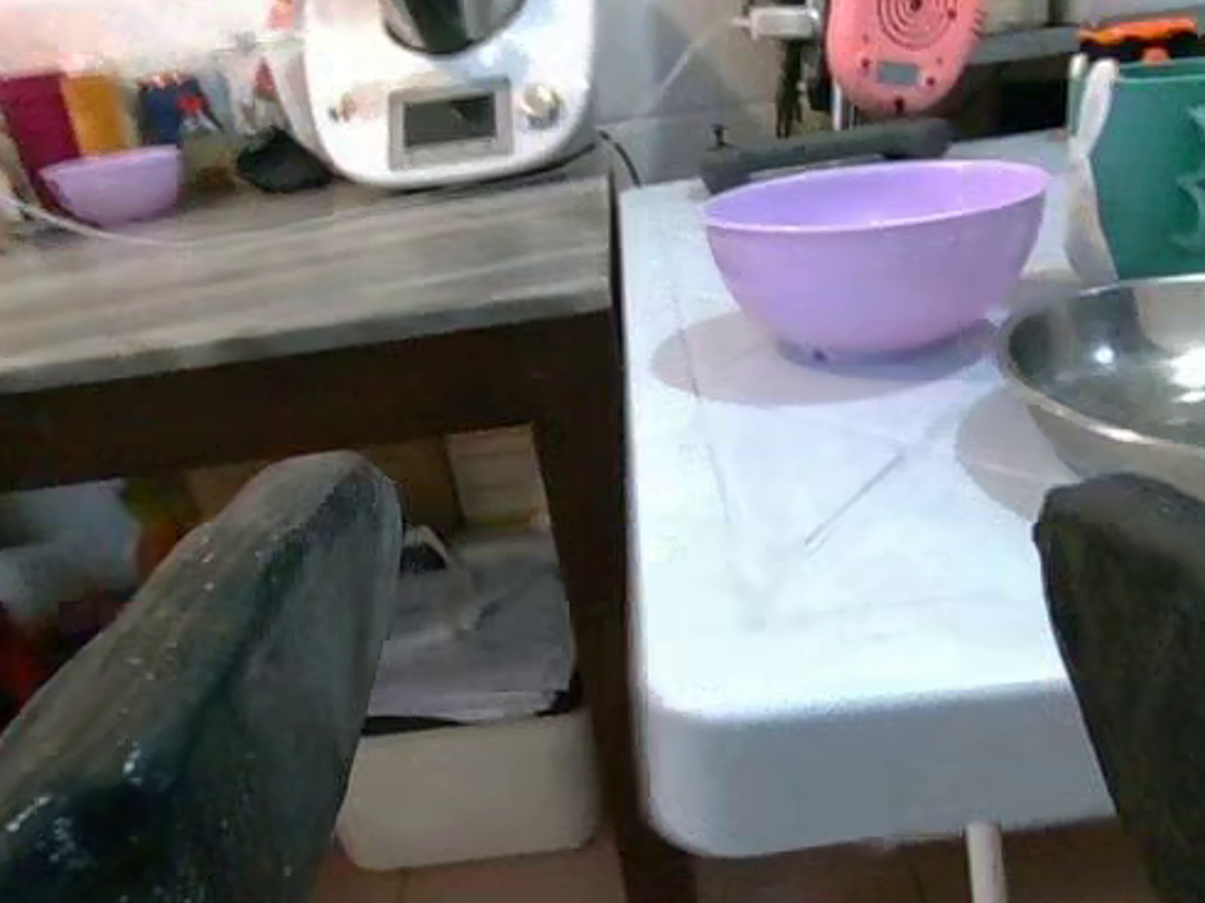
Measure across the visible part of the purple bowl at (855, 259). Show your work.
Real size ≈ 12.0 cm
Endpoints: (720, 268), (1031, 248)
Size in the image = √((1031 - 720)² + (268 - 248)²) = 312 px
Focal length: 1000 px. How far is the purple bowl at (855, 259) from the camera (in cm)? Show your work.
Depth = focal length × real size / size in the image = 1000 × 12.0 / 312 = 38.5 cm
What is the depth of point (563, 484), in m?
0.686
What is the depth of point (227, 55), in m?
1.145
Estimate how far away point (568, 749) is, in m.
1.052
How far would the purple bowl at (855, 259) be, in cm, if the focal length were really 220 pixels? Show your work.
Depth = focal length × real size / size in the image = 220 × 12.0 / 312 = 8.5 cm
